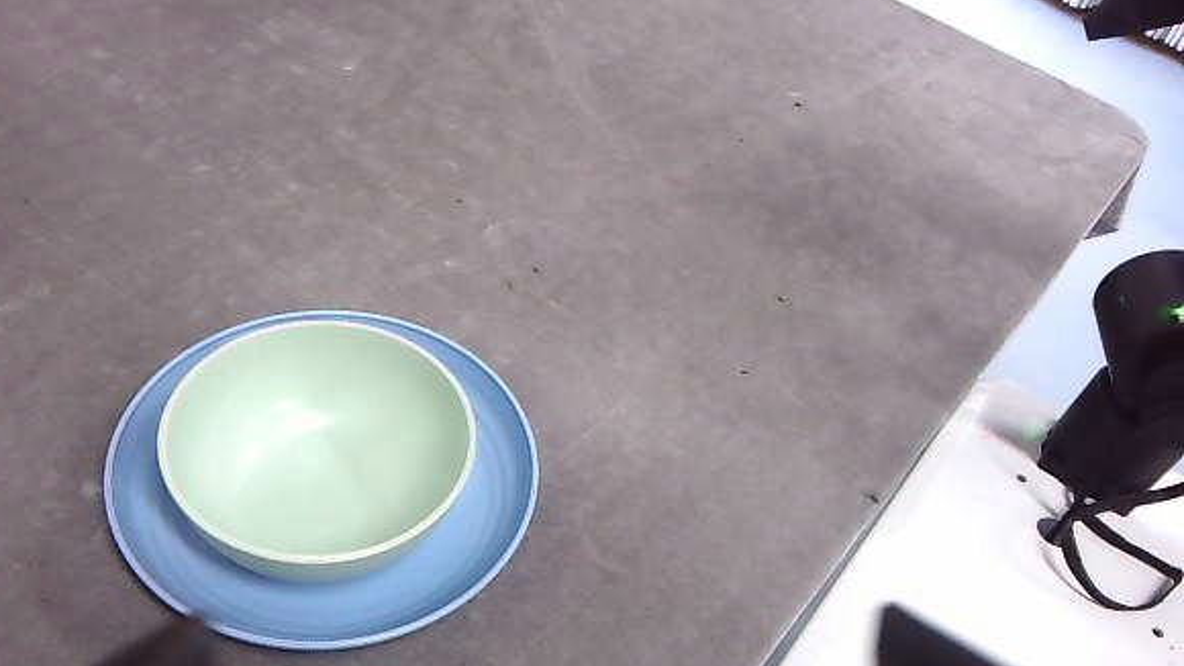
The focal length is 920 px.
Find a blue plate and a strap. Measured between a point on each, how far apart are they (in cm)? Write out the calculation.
Blue plate: at (490, 511), depth ~ 46.0 cm
Strap: at (1082, 509), depth ~ 51.8 cm
Difference in the image plane ~ 32.6 cm
Depth difference = 51.8 - 46.0 = 5.8 cm
Total distance = sqrt(difference in the image plane**2 + depth difference**2) = sqrt(32.6**2 + 5.8**2) = 33.1 cm
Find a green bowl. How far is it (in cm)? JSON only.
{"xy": [319, 444], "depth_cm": 47.6}
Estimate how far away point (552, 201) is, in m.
0.649
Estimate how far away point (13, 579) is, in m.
0.409
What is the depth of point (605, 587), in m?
0.453
